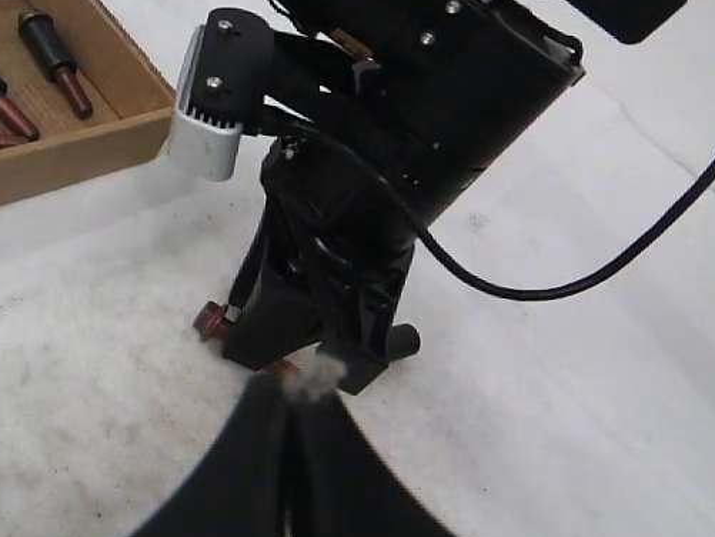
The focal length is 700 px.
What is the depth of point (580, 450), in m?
0.40
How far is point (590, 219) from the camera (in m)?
0.56
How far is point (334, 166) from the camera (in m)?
0.26
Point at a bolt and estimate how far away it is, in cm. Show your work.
Pixel: (37, 30)
Edges: (28, 11), (86, 118)
Span in pixels = √((86 - 28)² + (118 - 11)²) = 122 px
Real span ≈ 7.2 cm
Depth = focal length · real span / span in pixels = 700 · 7.2 / 122 = 41.3 cm
